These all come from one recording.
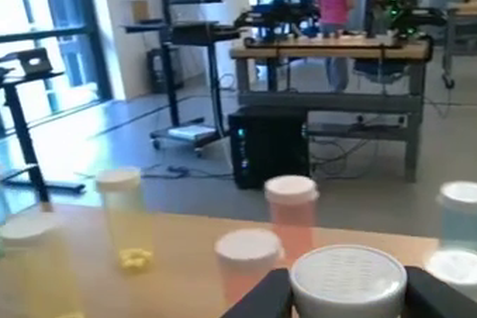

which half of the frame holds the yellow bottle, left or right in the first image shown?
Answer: left
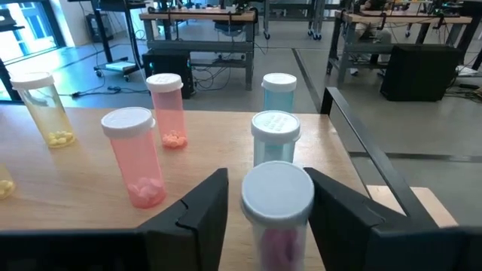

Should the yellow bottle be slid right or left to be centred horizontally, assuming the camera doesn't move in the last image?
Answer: right
